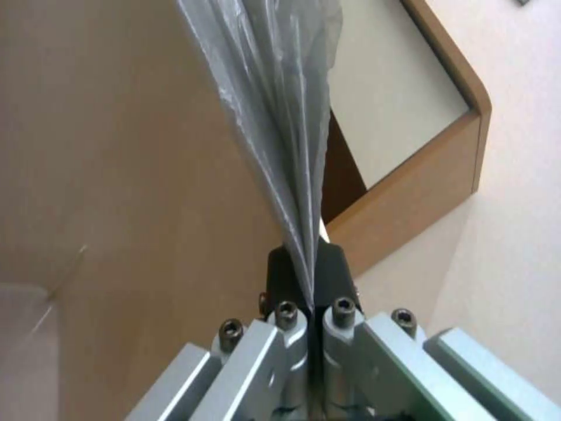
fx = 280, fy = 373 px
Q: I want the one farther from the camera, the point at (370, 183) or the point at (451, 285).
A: point at (451, 285)
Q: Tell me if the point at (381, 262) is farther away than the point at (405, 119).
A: yes
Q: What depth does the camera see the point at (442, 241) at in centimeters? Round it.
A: 63
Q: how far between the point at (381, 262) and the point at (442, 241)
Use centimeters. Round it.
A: 14
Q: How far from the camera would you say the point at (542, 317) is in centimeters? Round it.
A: 52
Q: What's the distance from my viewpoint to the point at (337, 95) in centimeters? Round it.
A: 45
